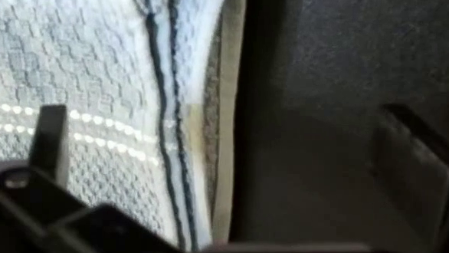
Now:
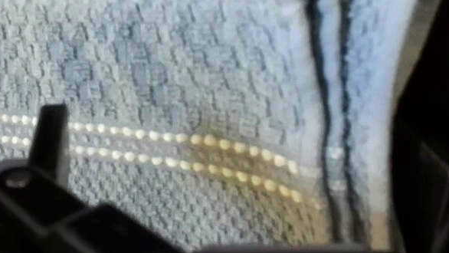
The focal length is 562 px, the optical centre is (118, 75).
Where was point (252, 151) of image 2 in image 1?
[108, 123]
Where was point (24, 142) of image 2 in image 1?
out of view
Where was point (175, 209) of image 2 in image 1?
hidden
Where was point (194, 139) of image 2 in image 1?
hidden
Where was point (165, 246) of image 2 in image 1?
on the gripper
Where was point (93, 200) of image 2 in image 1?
out of view
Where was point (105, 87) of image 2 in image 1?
out of view
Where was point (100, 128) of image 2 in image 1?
out of view
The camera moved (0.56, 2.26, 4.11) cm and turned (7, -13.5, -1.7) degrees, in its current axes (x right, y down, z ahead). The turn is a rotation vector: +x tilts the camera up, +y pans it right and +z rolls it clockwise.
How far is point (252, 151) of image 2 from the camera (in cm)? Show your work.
Match in image 1: (108, 123)
Lens distortion: small
Without the rotation = (108, 123) rotated by (-7, 13.5, 1.7) degrees = (241, 197)
Parallax in y = 197 - 151 = 46 px
Pixels from centre = 197 - 75 = 122 px
Depth = (focal length × move down - pixels from centre × move ahead) / parallax = (562 × 2.26 - 122 × 4.11) / 46 = (1270.12 - 501.42) / 46 = 768.7 / 46 = 16.7 cm
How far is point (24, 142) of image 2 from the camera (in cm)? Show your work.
Match in image 1: out of view, so can't triangulate
Estimated depth ≈ 23.0 cm
